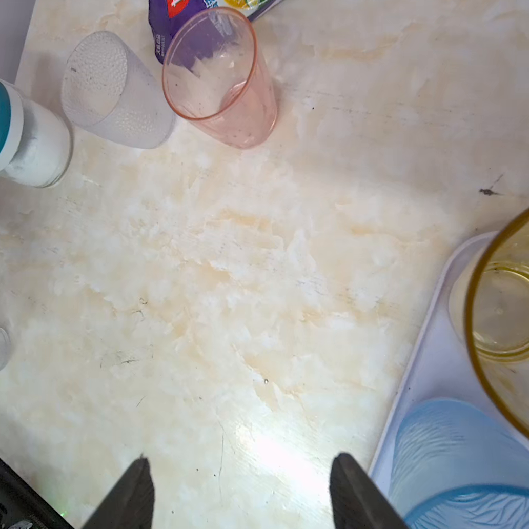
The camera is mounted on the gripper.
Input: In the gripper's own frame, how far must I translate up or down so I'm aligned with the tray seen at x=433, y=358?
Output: Down by 67 mm
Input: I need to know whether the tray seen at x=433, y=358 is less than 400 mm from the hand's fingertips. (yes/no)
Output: Yes
